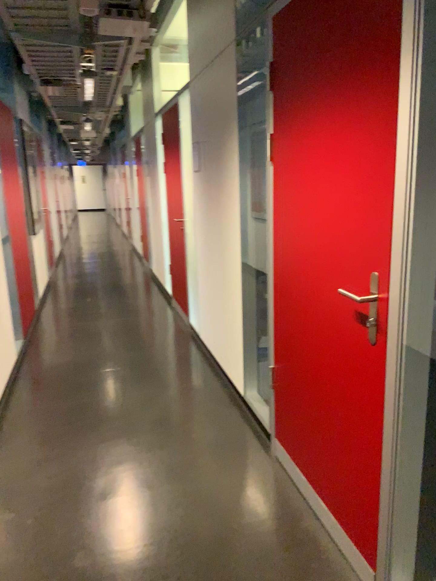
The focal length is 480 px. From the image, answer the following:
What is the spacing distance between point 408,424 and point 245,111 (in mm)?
1915

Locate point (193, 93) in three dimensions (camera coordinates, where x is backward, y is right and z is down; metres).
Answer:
(-3.37, -0.17, -1.34)

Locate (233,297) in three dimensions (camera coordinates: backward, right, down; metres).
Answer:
(-3.03, 0.11, 0.08)

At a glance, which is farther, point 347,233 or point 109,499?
point 109,499

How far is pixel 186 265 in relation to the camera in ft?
14.3

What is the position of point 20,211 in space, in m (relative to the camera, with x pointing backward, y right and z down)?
(-4.14, -1.69, -0.63)

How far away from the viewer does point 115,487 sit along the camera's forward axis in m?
2.31

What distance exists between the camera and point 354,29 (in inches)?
57.9

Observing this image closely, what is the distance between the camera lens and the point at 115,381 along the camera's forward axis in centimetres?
352

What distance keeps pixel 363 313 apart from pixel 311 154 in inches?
25.6

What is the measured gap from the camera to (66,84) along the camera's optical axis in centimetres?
412

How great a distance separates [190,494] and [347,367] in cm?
106

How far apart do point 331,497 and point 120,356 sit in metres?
2.46

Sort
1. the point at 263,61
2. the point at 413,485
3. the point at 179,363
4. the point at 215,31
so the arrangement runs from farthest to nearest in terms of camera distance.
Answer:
the point at 179,363
the point at 215,31
the point at 263,61
the point at 413,485

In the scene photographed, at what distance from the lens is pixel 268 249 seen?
2.66 m

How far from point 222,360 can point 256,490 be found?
1256mm

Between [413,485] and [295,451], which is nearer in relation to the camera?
[413,485]

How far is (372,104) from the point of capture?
142cm

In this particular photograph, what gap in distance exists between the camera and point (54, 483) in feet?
7.73

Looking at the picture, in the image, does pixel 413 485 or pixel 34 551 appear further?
pixel 34 551

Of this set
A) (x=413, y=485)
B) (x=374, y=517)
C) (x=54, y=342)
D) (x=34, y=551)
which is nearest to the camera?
(x=413, y=485)

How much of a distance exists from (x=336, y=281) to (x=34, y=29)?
7.47ft

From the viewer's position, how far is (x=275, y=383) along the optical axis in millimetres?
2449
